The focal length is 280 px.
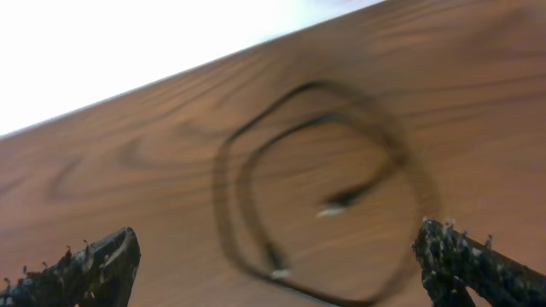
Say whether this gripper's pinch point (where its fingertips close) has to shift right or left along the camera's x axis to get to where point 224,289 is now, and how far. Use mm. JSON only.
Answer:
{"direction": "left", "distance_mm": 42}

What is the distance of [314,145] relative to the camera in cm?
28.1

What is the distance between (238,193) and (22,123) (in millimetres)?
279

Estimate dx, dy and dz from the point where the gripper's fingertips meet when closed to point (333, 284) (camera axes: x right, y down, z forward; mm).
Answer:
(57, 83, 150)

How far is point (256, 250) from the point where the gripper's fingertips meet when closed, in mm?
178

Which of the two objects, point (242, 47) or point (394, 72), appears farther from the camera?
point (242, 47)

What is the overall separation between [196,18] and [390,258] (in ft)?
0.937

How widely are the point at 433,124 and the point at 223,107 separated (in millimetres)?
216

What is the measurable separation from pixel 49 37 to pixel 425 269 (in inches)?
12.41

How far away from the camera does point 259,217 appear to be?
27.0 centimetres

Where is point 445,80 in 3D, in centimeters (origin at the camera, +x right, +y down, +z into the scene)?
(17.9, -7.3, 28.0)

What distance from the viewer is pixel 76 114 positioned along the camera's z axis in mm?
335

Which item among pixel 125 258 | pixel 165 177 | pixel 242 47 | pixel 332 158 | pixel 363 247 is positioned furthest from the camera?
pixel 242 47

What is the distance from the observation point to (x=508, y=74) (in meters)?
0.272

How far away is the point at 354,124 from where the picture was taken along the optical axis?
281 mm

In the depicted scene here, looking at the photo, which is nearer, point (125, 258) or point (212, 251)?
point (125, 258)

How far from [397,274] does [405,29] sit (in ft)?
0.827

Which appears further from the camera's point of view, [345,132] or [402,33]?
[402,33]

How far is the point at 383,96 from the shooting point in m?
0.285

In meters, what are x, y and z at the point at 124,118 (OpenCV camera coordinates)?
(-0.171, -0.039, 0.323)

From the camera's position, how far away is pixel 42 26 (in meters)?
0.226

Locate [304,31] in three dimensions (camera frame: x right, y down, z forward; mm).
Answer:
(40, -140, 320)

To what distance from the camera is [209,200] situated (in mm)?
282

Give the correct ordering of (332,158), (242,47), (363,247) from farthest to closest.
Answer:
(242,47) > (332,158) > (363,247)

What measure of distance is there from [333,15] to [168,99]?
8.38 inches

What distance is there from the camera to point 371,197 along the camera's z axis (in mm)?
260

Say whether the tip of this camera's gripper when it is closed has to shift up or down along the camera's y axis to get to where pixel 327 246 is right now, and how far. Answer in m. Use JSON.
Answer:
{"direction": "down", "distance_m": 0.052}
